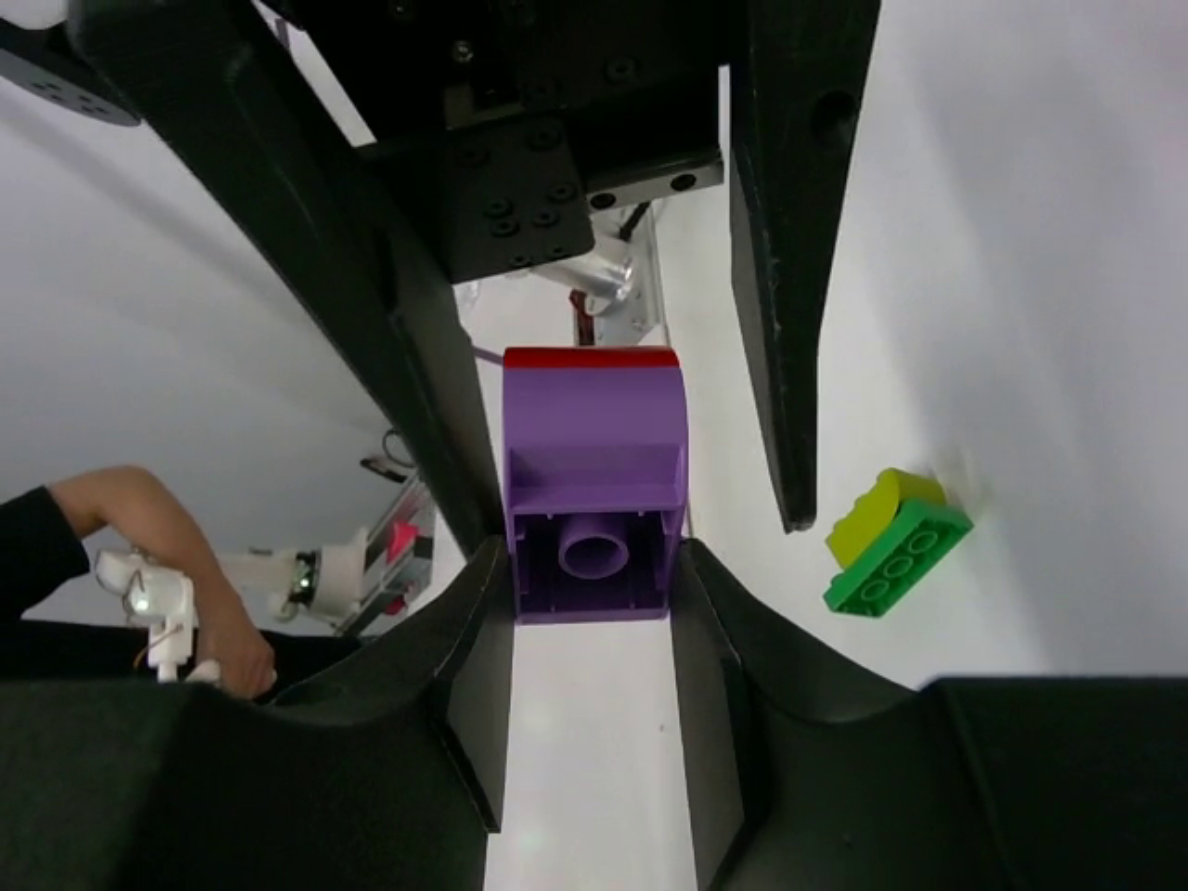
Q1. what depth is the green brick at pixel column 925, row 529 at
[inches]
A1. 12

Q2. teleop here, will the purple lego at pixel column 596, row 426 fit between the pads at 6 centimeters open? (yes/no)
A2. Yes.

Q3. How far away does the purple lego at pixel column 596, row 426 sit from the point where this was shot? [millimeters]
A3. 124

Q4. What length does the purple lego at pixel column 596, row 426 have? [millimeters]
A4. 55

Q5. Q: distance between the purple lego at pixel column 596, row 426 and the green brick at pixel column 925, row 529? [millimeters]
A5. 223

